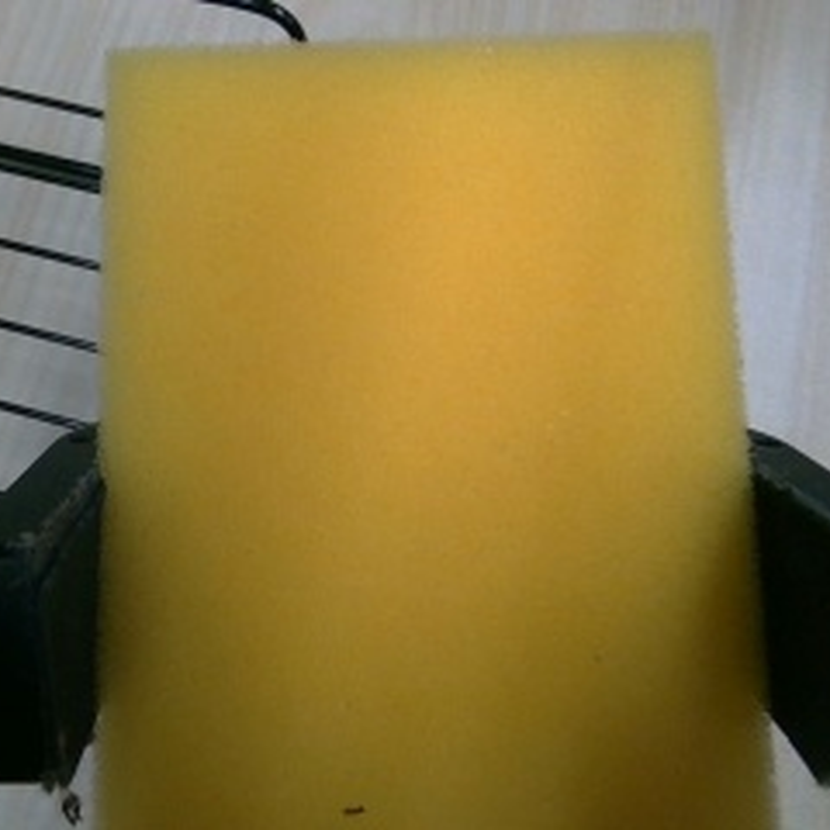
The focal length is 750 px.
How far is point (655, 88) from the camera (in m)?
0.08
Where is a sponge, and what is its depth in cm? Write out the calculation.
Pixel: (416, 434)
Endpoints: (105, 434), (745, 434)
Size in the image = 745 − 105 = 640 px
True size ≈ 6.7 cm
Depth = focal length × true size ÷ size in the image = 750 × 6.7 ÷ 640 = 7.9 cm
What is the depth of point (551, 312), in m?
0.08
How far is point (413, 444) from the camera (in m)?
0.07
